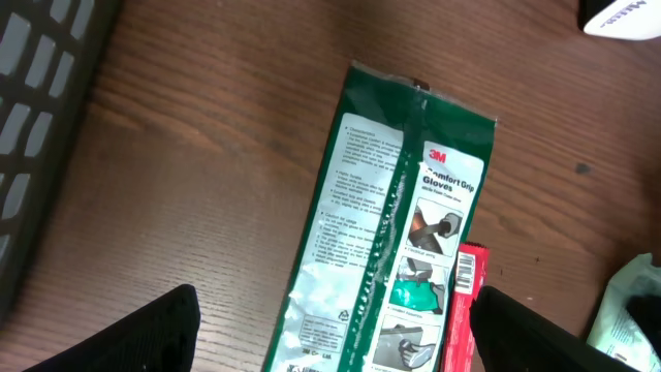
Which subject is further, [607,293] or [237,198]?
[607,293]

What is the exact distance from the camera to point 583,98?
315 millimetres

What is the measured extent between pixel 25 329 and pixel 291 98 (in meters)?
0.25

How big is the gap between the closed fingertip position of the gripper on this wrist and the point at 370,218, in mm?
171

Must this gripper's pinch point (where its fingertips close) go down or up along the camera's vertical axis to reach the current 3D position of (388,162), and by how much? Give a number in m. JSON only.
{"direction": "up", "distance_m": 0.051}

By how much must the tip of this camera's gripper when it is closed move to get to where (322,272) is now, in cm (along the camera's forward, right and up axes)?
(16.5, -0.8, -3.5)

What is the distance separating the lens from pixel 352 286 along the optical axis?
263mm

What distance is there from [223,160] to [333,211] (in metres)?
0.09

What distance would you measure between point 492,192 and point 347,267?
146mm

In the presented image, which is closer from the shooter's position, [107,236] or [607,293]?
[107,236]

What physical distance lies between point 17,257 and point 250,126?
0.569ft

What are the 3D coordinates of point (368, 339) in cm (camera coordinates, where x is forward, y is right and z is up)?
(26.3, 2.7, -12.2)

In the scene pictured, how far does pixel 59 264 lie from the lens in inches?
9.28

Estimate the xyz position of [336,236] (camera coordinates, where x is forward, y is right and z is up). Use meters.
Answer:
(0.261, 0.002, -0.040)

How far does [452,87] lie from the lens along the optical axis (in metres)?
0.29

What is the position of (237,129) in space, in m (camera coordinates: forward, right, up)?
(0.257, -0.074, 0.042)

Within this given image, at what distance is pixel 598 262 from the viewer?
0.32 m

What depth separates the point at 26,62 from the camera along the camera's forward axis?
16.2 centimetres

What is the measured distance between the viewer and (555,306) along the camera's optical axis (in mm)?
310

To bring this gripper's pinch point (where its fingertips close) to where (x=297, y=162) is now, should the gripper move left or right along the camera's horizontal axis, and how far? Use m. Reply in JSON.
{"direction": "left", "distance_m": 0.027}

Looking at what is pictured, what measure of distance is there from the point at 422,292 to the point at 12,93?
28.3cm

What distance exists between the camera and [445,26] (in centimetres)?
28.9

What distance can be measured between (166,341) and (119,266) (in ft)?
0.66

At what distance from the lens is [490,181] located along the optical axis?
0.30 meters
